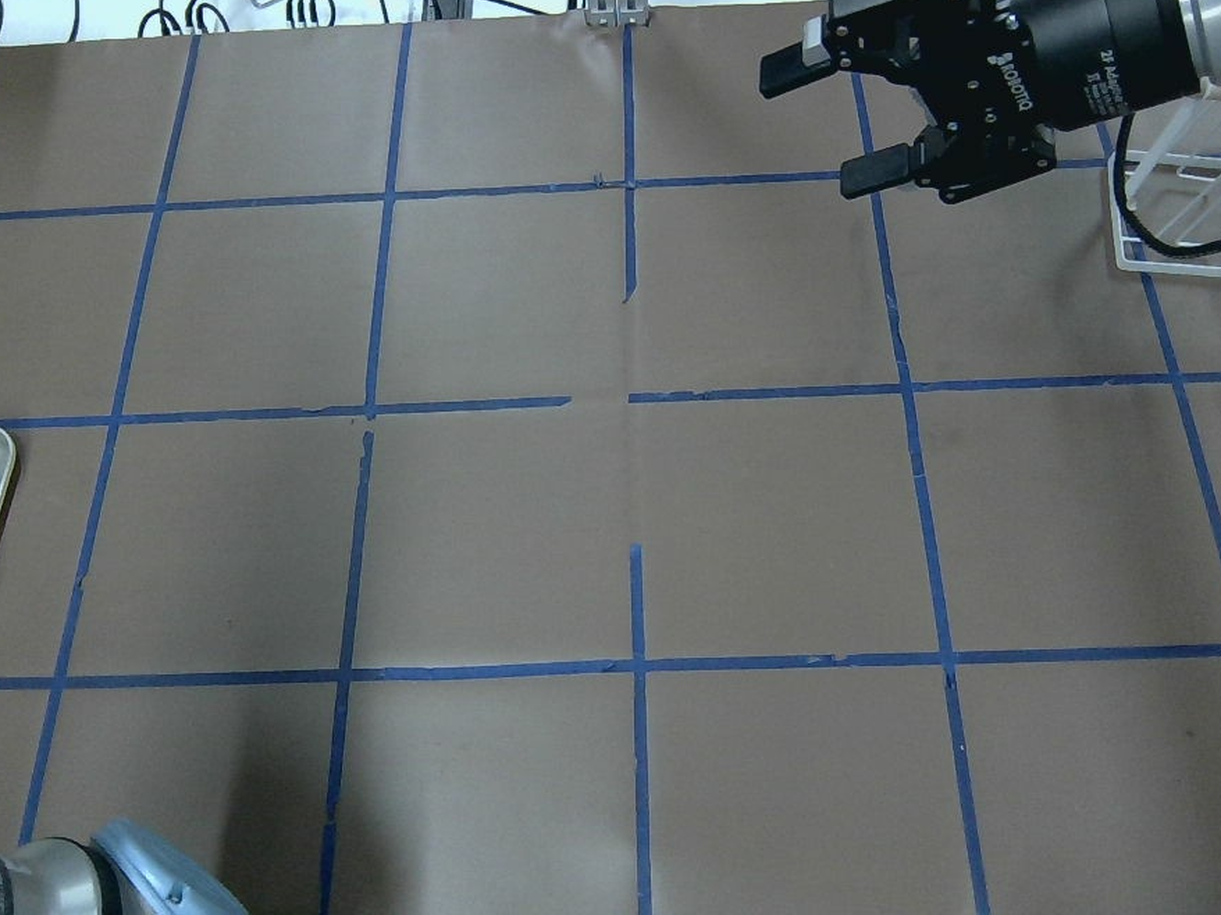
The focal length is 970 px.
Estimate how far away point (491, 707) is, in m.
0.78
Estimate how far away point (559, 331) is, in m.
0.92
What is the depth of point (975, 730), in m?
0.75
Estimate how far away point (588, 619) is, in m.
0.80
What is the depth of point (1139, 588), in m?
0.79
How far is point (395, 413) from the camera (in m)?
0.90
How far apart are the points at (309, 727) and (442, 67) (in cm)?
69.2
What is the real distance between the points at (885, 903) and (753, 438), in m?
0.38
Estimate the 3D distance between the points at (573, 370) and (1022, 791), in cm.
50.3
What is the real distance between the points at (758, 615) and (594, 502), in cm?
16.8
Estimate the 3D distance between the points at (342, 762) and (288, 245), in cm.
50.7
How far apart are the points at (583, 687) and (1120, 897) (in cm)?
41.8
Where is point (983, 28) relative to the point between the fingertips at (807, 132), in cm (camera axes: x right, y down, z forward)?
5.7, -1.8, -8.9
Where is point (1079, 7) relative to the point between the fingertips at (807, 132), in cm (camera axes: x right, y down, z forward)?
8.6, -1.8, -11.1
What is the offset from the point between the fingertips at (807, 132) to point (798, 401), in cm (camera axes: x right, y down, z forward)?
6.7, 13.3, 37.1
